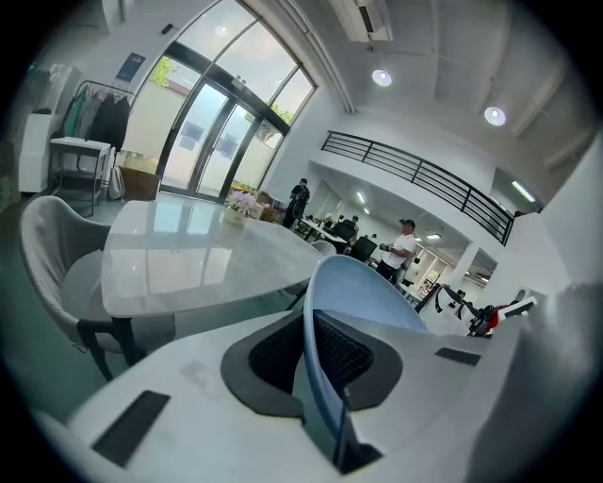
Prompt: Taking depth into account, what's the distance between the point at (252, 166) and the point at (323, 151)?
Response: 2.38 m

Prompt: Distance between the point at (359, 249) and the point at (268, 213) please
Response: 2.32 m

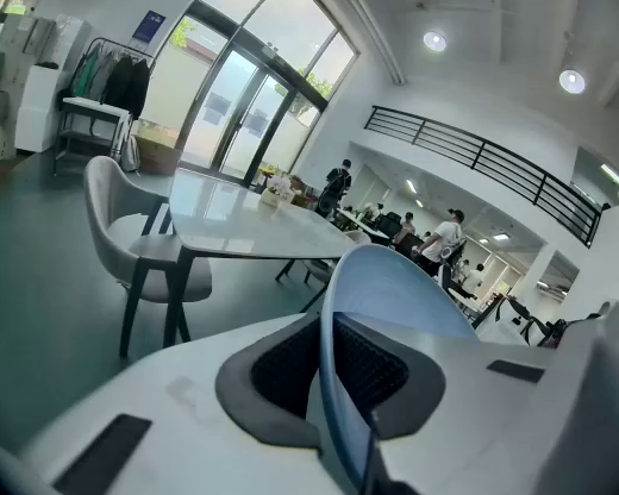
Prompt: Taking depth into account, what's the distance between the point at (201, 236) and the point at (289, 193)?
Response: 3.25 m

Prompt: Distance between the point at (189, 144) and the point at (243, 250) please
Response: 3.29 m

